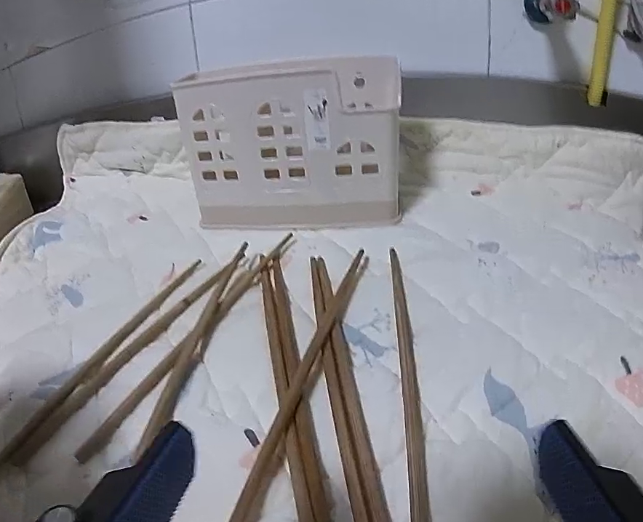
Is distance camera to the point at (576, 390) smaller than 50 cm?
yes

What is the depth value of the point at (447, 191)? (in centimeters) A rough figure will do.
44 cm

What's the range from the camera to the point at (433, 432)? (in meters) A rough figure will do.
0.21 m

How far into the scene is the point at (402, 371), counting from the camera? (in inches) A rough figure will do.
10 in

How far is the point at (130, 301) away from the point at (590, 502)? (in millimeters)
341 mm

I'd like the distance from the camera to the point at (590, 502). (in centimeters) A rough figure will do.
7 cm

